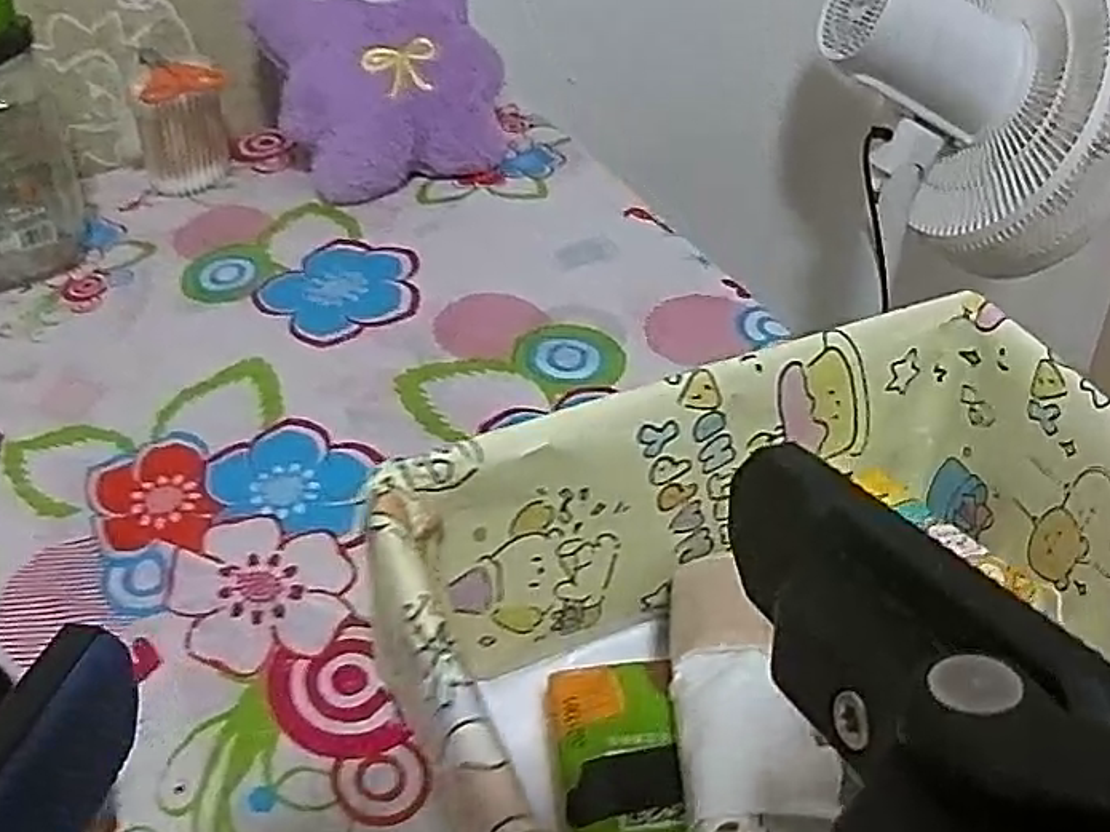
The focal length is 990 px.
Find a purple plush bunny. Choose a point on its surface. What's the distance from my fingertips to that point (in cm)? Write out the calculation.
Where the fingertips would meet: at (524, 613), depth ≈ 13.1 cm
Purple plush bunny: at (360, 8), depth ≈ 53.5 cm
Ahead = object depth - fingertip depth = 53.5 - 13.1 = 40.4 cm
Right of the fingertips ≈ -9.5 cm
Down from the fingertips ≈ -23.5 cm
Straight-line distance = √(ahead² + right² + down²) = √(40.4² + (-9.5)² + (-23.5)²) = 47.7 cm
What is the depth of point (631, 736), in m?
0.239
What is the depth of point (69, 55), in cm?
57.9
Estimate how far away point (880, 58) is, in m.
0.660
